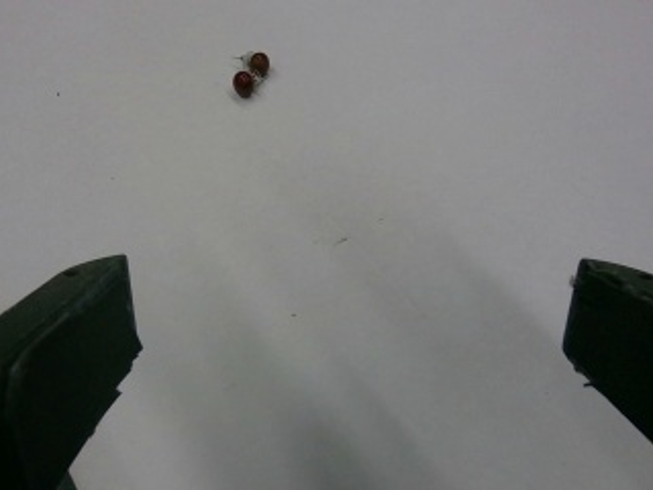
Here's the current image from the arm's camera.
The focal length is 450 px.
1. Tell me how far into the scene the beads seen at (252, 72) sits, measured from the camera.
It's 22.2 centimeters away.
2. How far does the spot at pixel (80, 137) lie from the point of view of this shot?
Its depth is about 20.1 centimeters.
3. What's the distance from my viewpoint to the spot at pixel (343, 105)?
Estimated at 21.4 centimeters.
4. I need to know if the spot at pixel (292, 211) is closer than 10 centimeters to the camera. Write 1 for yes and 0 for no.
0
